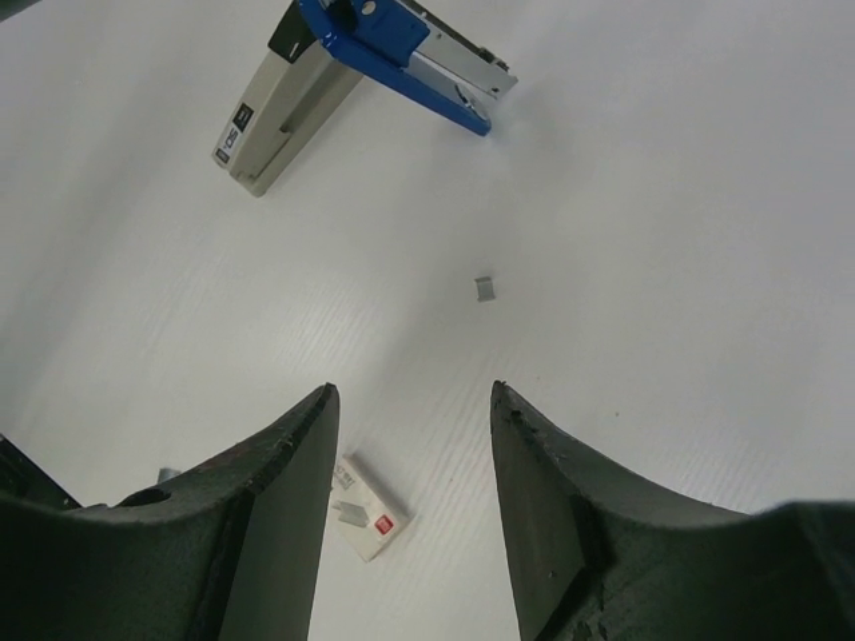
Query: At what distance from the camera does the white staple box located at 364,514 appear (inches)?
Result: 11.6 inches.
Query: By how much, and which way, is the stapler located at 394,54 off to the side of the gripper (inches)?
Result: 0.4 inches to the left.
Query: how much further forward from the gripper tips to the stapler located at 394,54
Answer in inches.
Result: 6.5 inches.
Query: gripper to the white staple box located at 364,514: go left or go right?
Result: Left.
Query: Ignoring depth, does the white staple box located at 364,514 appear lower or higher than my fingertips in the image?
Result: Lower.
